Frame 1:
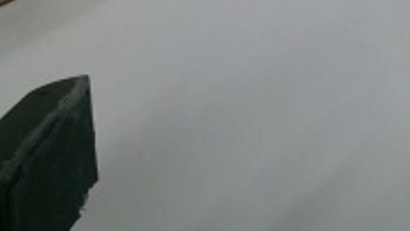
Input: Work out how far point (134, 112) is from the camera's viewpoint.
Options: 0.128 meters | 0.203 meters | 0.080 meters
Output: 0.203 meters
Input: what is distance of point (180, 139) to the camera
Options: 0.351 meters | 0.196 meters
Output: 0.196 meters
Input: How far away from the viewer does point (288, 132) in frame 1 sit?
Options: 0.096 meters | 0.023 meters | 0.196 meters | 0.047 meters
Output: 0.196 meters
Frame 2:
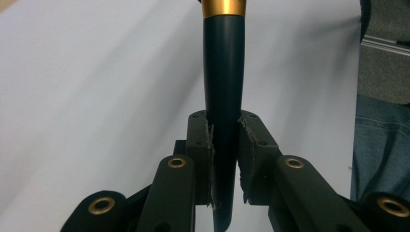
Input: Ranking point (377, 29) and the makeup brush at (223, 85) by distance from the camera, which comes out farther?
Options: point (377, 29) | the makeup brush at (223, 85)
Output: point (377, 29)
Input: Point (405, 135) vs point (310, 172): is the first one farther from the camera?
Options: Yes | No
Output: Yes
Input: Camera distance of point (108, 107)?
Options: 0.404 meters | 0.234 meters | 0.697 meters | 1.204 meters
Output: 0.234 meters
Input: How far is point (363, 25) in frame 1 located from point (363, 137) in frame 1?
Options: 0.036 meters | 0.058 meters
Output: 0.058 meters
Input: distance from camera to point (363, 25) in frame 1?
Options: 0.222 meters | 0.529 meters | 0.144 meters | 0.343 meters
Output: 0.222 meters
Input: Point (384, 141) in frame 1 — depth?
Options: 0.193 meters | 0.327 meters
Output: 0.193 meters
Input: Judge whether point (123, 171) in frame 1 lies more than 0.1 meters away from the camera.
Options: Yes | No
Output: Yes
